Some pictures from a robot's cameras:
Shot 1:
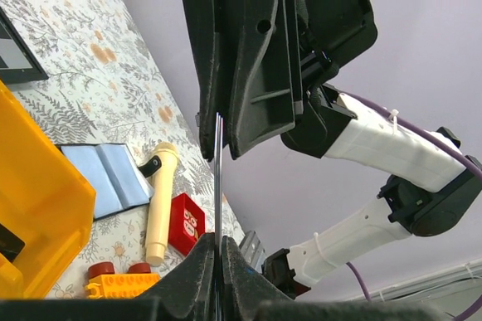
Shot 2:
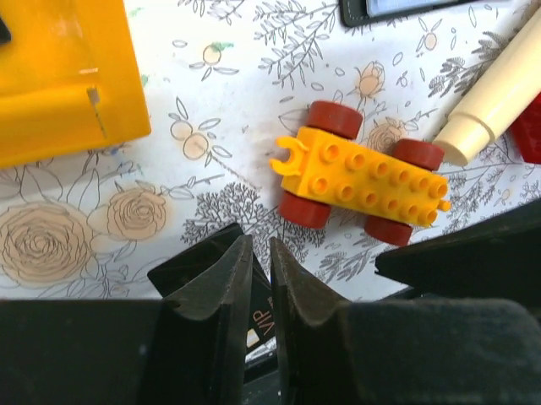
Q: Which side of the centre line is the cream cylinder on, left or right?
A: Right
